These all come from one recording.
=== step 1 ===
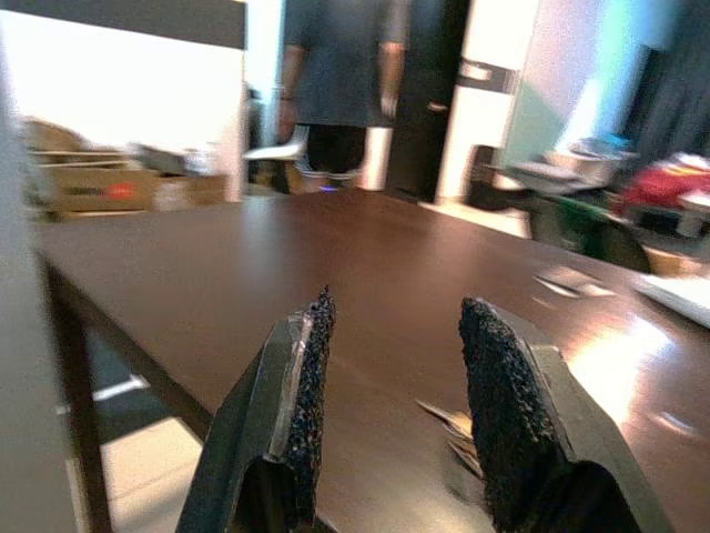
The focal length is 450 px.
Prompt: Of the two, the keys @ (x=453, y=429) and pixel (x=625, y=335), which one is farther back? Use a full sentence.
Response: Between the keys @ (x=453, y=429) and pixel (x=625, y=335), the one lying at greater depth is pixel (x=625, y=335).

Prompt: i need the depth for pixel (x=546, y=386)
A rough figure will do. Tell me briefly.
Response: The camera sees pixel (x=546, y=386) at a depth of 8 cm.

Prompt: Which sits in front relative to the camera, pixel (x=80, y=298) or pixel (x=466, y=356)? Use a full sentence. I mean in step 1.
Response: Looking at pixel (x=80, y=298) and pixel (x=466, y=356), what sits nearer the lens is pixel (x=466, y=356).

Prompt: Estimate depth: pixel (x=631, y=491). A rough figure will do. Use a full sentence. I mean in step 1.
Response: Seen from the camera, pixel (x=631, y=491) lies at a depth of 6 cm.

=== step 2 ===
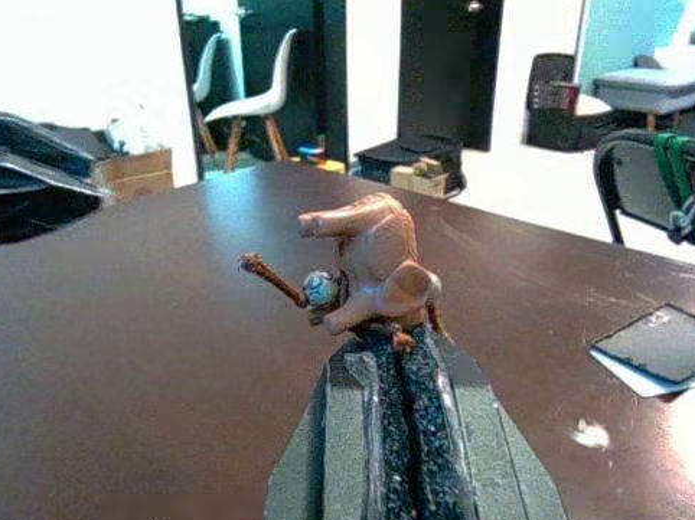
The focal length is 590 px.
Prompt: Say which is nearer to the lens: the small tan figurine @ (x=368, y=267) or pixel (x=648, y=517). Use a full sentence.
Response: Comparing the small tan figurine @ (x=368, y=267) with pixel (x=648, y=517), the nearer to the camera is the small tan figurine @ (x=368, y=267).

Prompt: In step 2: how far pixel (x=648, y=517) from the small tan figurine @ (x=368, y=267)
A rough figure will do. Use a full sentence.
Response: The small tan figurine @ (x=368, y=267) lies at a distance from pixel (x=648, y=517) of about 22 cm.

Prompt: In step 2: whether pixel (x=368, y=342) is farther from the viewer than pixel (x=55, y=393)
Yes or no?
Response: no

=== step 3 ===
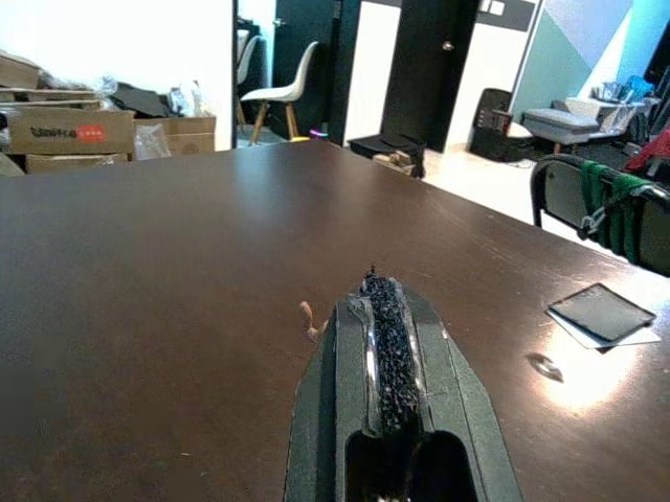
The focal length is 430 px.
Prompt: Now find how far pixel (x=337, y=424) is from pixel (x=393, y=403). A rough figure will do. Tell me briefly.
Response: The Euclidean distance from pixel (x=393, y=403) to pixel (x=337, y=424) measures 1 cm.

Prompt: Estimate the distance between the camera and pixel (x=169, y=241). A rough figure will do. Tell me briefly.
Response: In camera coordinates, pixel (x=169, y=241) has a depth of 41 cm.

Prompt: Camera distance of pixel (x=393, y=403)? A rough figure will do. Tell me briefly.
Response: The z-distance from the camera to pixel (x=393, y=403) is 7 cm.

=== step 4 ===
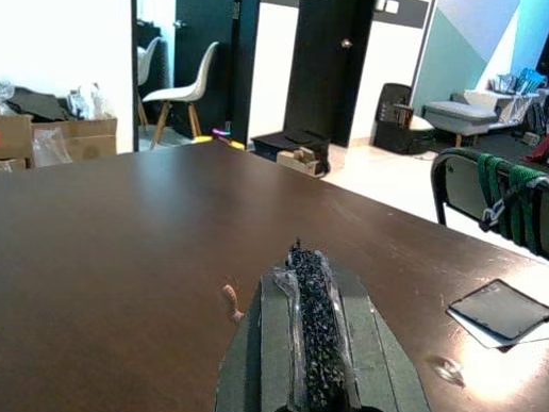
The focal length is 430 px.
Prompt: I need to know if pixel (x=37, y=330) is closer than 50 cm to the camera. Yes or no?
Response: yes

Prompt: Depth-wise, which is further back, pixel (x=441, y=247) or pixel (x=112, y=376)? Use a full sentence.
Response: Comparing pixel (x=441, y=247) with pixel (x=112, y=376), the object at greater depth is pixel (x=441, y=247).

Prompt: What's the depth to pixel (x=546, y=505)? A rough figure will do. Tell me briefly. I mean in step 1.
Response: Looking through the camera, pixel (x=546, y=505) is about 7 cm away.

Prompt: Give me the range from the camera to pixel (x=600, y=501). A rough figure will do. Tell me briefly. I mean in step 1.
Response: Measured from the camera, pixel (x=600, y=501) is 7 cm away.

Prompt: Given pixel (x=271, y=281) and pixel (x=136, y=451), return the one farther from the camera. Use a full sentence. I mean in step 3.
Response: Comparing how far pixel (x=271, y=281) and pixel (x=136, y=451) are from the camera, the farther is pixel (x=271, y=281).

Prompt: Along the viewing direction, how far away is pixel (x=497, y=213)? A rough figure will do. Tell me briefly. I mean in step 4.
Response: From the lens, pixel (x=497, y=213) is about 78 cm away.

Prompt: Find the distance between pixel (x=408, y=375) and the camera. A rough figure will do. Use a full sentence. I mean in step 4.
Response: From the look of it, pixel (x=408, y=375) is 7 cm from the camera.

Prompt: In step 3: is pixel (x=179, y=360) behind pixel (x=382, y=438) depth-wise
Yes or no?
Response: yes

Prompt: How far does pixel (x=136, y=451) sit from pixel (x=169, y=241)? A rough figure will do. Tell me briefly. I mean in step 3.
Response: The estimated distance from pixel (x=136, y=451) to pixel (x=169, y=241) is 23 cm.

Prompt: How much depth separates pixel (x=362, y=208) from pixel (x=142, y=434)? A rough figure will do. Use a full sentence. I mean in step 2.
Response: Pixel (x=142, y=434) is farther from the camera than pixel (x=362, y=208) by 20 cm.

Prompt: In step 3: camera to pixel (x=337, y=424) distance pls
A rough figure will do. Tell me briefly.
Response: The scene depth at pixel (x=337, y=424) is 7 cm.

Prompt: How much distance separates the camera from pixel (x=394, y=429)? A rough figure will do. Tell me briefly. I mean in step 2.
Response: From the lens, pixel (x=394, y=429) is about 8 cm away.

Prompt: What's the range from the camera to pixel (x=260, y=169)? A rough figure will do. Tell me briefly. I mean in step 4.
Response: The camera sees pixel (x=260, y=169) at a depth of 68 cm.

